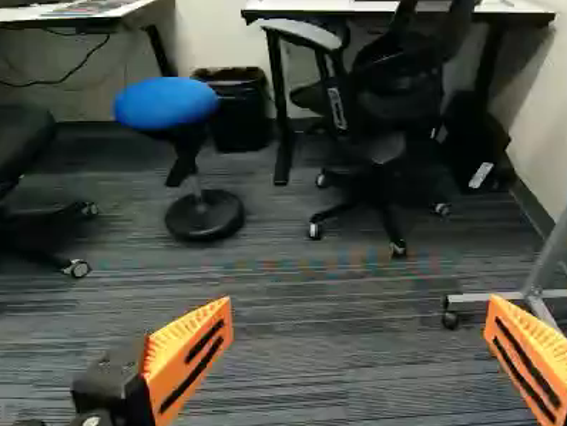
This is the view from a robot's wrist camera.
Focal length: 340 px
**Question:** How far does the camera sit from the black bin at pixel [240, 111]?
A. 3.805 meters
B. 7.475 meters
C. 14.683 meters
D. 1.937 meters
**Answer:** D.

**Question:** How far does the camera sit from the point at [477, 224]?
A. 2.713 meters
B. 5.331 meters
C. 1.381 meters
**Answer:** C.

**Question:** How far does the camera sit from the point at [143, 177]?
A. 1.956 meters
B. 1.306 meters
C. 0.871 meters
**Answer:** A.

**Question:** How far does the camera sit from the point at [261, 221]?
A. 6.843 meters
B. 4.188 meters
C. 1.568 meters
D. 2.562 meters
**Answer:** C.

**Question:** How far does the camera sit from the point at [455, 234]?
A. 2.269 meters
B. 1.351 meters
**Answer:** B.

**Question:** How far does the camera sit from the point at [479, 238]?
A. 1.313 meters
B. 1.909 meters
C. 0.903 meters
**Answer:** A.

